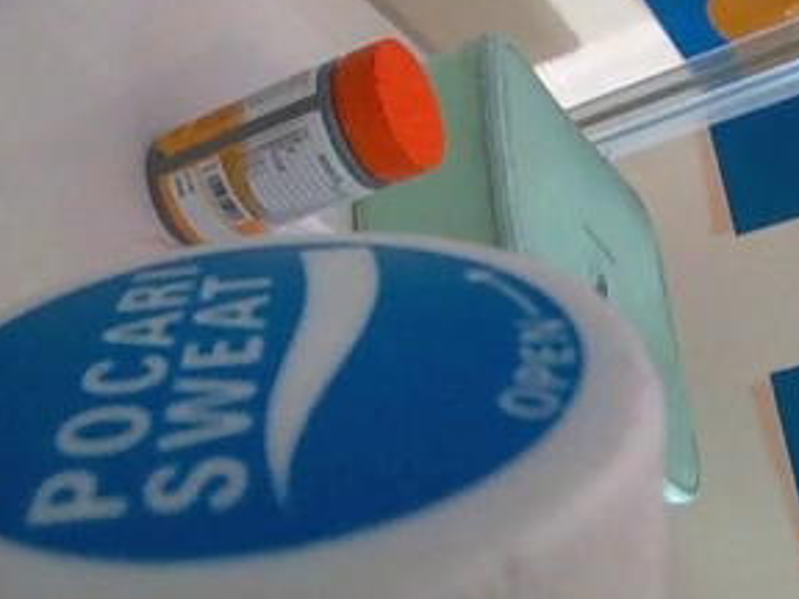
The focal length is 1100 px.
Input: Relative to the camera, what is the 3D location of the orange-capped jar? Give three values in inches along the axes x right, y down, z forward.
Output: (-0.2, -2.6, 15.4)
